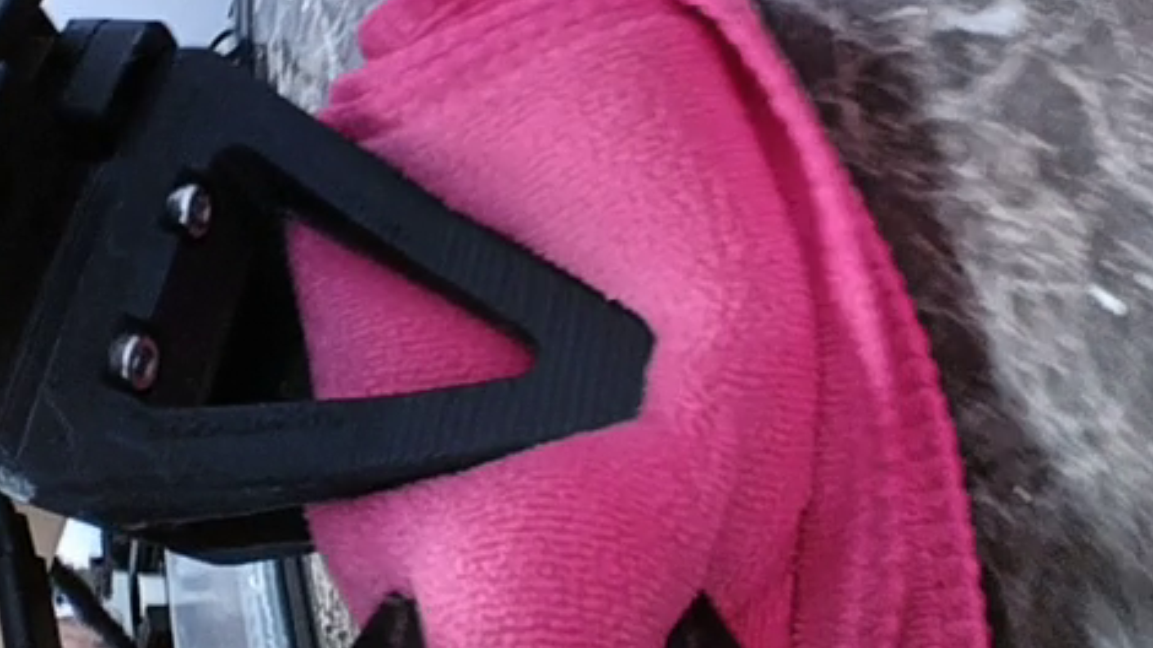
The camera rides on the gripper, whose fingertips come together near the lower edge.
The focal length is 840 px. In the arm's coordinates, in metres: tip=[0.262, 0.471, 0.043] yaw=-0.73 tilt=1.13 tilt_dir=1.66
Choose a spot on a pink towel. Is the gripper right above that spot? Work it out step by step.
Pink towel: at (582, 84)
Going straight down, the gripper lands at: (745, 586)
Offset right in the image ≈ 0.001 m
Offset up in the image ≈ 0.071 m
Image right, in the arm's axes = (cos(yaw), sin(yaw)) = (cos(-0.73), sin(-0.73)) = (0.745, -0.667)
Image up, in the arm's axes = (-sin(yaw), cos(yaw)) = (0.667, 0.745)
Move = offset right × image right + offset up × image up = 0.001 × (0.745, -0.667) + 0.071 × (0.667, 0.745) = (0.048, 0.052) m
New position = tip + move = (0.262, 0.471) + (0.048, 0.052) = (0.310, 0.523) m
Length of the move = √(0.048² + 0.052²) = 0.071 m
Lined up (within 0.02 m)? 0.071 ≥ 0.02, so no
